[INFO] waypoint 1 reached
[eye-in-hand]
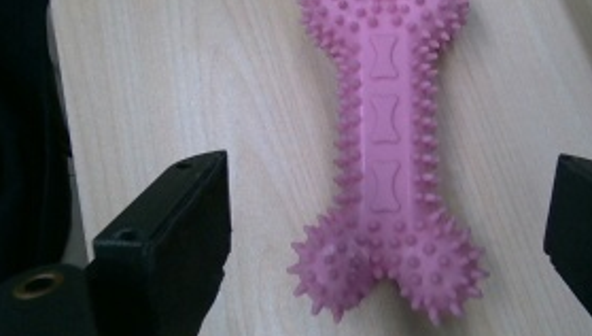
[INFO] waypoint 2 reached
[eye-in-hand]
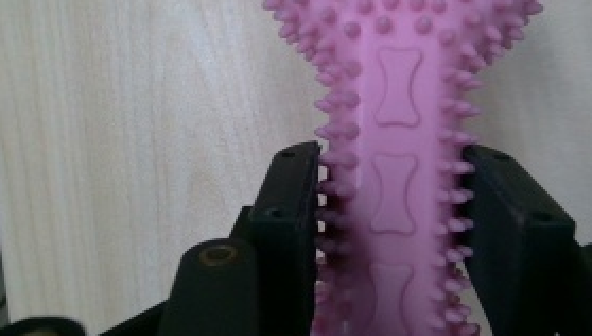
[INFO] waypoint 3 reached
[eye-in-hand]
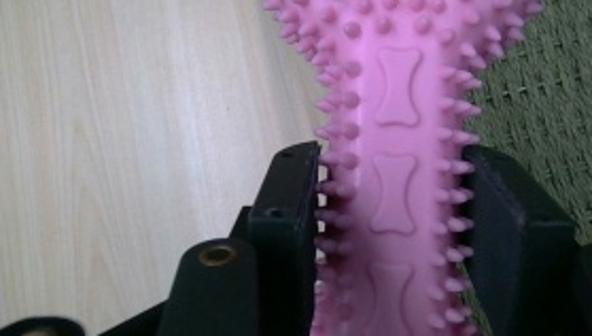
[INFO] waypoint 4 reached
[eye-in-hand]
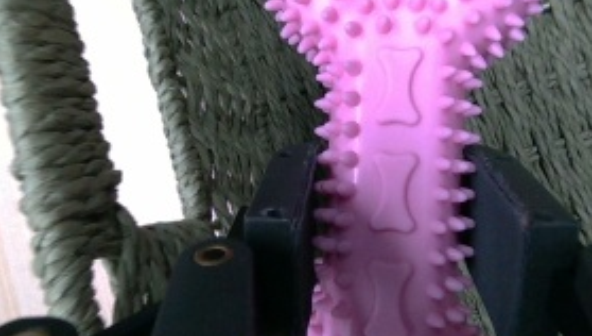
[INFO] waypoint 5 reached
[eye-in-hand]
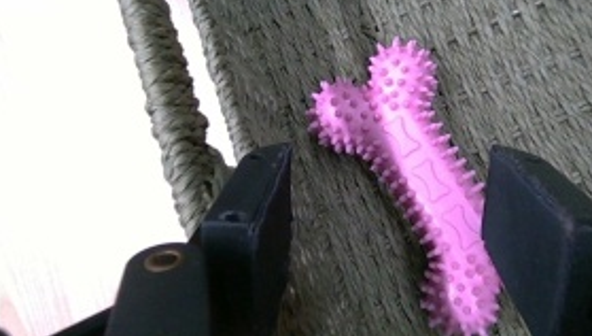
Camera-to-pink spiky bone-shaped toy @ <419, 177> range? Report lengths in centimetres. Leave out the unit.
17.3
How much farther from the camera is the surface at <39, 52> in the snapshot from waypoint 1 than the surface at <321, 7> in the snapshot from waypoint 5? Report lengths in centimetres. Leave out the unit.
7.9
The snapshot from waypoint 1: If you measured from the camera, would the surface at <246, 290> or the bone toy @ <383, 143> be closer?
bone toy @ <383, 143>
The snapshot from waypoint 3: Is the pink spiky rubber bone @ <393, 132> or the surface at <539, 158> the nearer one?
pink spiky rubber bone @ <393, 132>
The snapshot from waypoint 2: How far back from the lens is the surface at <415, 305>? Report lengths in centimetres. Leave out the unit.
7.3
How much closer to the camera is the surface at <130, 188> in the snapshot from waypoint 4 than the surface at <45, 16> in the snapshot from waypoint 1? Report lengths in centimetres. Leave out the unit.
9.7
